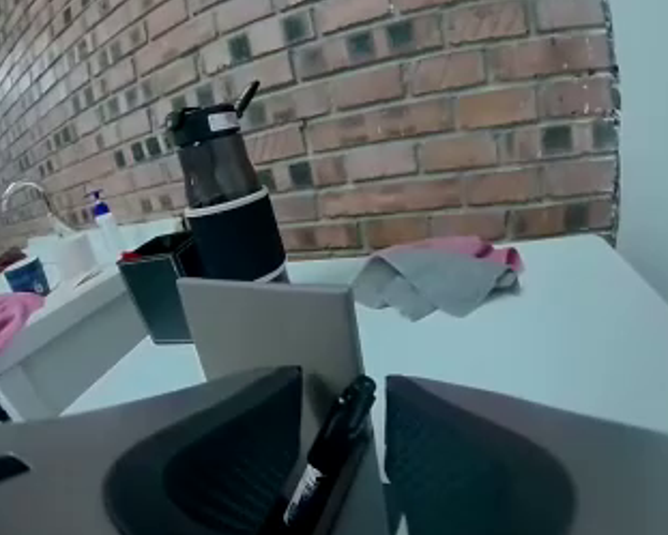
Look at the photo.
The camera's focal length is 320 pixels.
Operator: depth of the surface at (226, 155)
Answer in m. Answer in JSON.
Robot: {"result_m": 0.298}
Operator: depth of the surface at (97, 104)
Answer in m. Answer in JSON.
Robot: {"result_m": 0.644}
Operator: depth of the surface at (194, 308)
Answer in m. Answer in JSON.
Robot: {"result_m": 0.141}
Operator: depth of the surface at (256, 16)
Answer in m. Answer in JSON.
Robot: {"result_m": 0.435}
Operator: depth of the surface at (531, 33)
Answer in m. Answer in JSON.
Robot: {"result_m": 0.323}
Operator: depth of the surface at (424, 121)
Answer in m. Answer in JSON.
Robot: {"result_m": 0.437}
